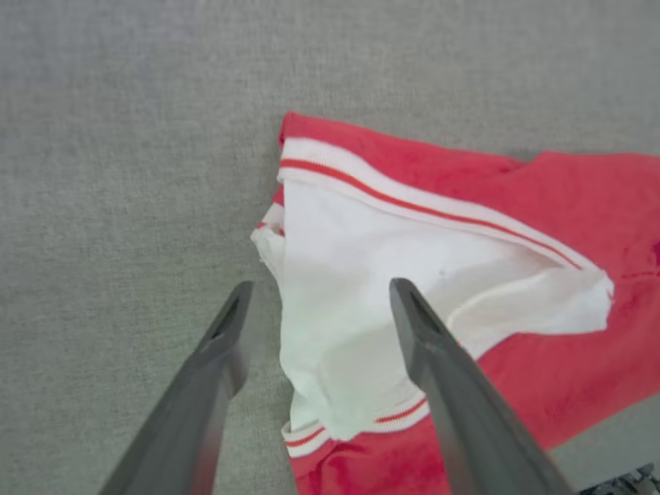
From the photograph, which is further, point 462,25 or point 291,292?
point 462,25

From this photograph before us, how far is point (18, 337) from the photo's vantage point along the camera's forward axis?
13.2 centimetres

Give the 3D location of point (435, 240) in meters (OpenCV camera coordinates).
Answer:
(0.045, -0.003, 0.146)

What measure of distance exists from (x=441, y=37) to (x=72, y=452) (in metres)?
0.254

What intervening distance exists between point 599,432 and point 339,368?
17.0 cm

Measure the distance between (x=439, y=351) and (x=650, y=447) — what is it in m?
0.238

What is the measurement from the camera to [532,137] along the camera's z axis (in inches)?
6.80

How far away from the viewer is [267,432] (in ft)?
0.508

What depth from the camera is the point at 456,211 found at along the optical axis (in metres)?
0.144

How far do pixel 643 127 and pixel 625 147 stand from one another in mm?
20

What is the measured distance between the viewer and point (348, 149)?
132mm

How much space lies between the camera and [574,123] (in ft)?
0.583

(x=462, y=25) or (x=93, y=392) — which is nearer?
(x=93, y=392)

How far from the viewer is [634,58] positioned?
189mm

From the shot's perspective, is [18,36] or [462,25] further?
[462,25]

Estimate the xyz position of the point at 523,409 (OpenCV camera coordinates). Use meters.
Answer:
(0.101, 0.085, 0.178)

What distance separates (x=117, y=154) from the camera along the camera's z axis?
5.47 inches

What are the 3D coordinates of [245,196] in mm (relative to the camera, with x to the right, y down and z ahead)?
(-37, -23, 146)

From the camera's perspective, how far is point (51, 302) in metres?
0.134

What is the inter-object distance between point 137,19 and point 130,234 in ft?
0.318

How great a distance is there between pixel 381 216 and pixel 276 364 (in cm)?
8.0
